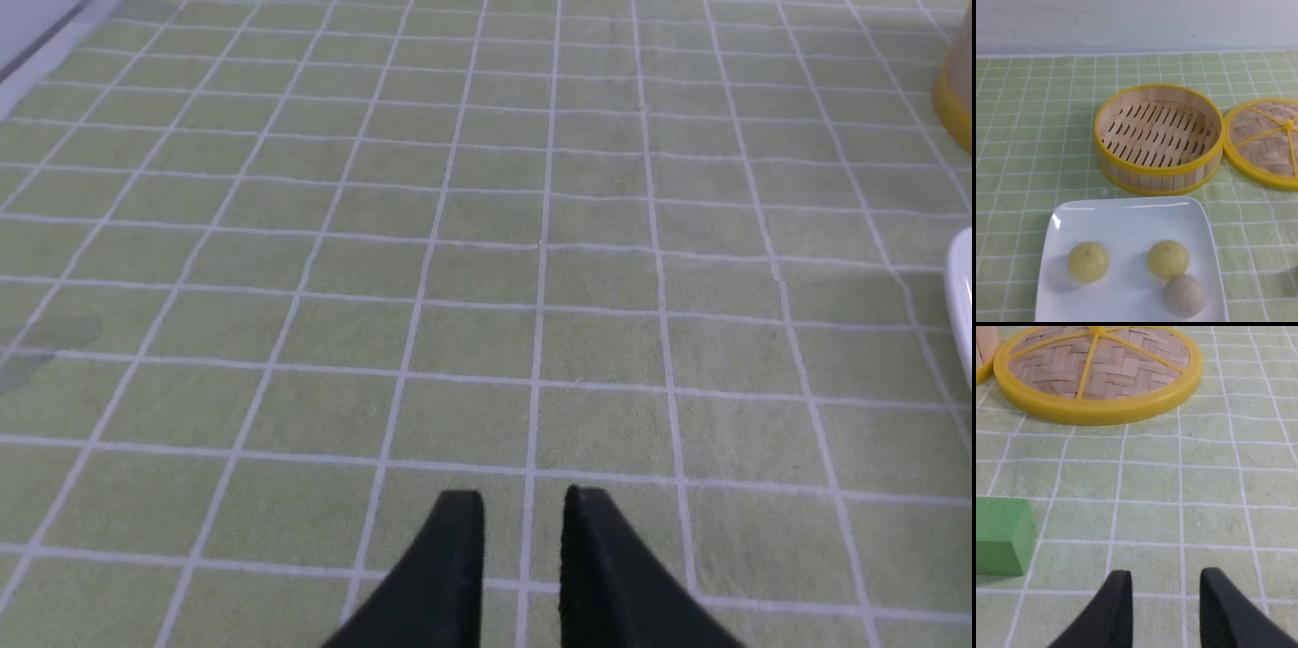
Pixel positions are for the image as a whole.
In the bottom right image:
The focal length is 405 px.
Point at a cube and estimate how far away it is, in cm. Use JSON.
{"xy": [994, 536], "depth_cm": 23.1}
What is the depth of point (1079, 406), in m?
0.365
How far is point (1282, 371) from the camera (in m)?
0.447
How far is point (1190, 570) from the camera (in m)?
0.258
